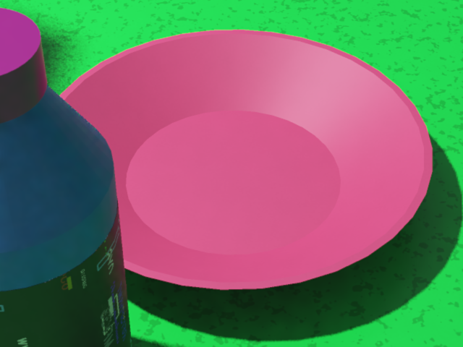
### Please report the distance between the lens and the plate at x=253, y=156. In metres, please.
0.411 m

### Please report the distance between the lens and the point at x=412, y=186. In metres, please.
0.375 m

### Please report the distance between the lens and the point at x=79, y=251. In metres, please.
0.264 m

